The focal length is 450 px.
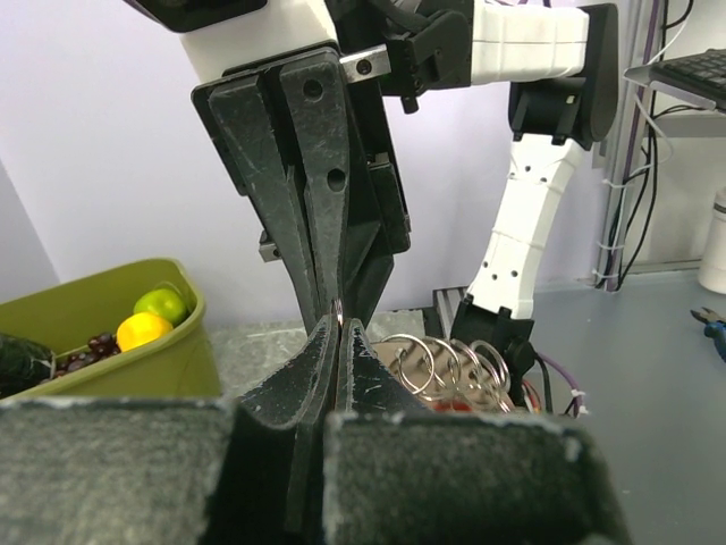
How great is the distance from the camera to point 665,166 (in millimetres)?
759

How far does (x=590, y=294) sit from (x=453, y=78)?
0.602m

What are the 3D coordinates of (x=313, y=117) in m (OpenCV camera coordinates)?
(-0.017, -0.057, 0.161)

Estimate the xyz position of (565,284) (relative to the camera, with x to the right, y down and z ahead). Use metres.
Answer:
(0.368, 0.016, 0.797)

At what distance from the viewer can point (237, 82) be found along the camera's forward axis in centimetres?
16.3

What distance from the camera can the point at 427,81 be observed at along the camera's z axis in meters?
0.259

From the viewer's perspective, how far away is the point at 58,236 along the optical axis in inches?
31.61

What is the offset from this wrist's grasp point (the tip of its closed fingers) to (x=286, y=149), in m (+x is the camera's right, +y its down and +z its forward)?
(-0.023, -0.066, 0.023)

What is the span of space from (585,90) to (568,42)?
5.2cm

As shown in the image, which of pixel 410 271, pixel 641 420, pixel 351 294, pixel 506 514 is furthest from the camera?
pixel 410 271

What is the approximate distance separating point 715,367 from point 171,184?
2.796 ft

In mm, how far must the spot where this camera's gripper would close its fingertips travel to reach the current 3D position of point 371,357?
42

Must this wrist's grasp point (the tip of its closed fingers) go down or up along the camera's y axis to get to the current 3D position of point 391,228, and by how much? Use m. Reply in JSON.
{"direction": "up", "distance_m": 0.040}

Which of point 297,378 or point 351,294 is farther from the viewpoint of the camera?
point 351,294

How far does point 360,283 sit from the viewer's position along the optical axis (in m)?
0.201

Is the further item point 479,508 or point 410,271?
point 410,271

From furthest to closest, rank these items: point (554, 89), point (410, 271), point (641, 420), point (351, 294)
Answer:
point (410, 271), point (641, 420), point (554, 89), point (351, 294)

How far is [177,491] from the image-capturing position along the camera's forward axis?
0.099ft

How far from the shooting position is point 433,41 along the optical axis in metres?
0.251

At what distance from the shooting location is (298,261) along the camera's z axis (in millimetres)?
169

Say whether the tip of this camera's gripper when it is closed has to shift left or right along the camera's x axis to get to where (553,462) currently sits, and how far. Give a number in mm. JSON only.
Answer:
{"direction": "right", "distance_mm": 20}

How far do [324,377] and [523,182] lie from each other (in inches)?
16.89

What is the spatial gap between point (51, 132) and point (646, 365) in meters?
0.967

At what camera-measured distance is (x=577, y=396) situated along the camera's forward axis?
21.97 inches

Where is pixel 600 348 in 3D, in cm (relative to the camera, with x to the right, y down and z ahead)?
(34.6, 10.5, 63.7)

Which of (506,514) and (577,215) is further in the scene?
(577,215)

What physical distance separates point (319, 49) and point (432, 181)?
1.952ft
